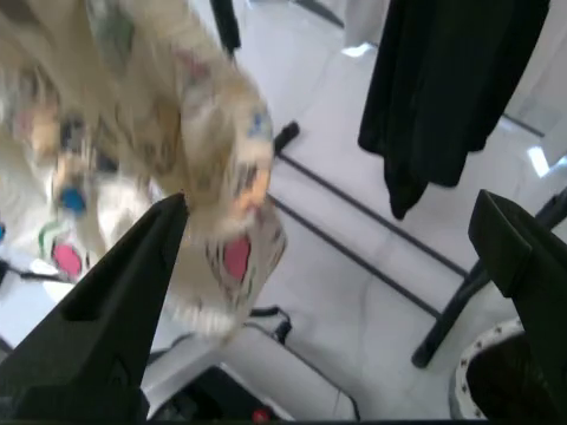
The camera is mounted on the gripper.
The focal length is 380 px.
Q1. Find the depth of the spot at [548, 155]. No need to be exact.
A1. 116 centimetres

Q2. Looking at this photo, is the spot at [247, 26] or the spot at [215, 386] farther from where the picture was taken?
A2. the spot at [247, 26]

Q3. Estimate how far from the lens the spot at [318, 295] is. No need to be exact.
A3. 105 centimetres

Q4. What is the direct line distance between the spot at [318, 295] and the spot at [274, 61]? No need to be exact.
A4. 94 centimetres

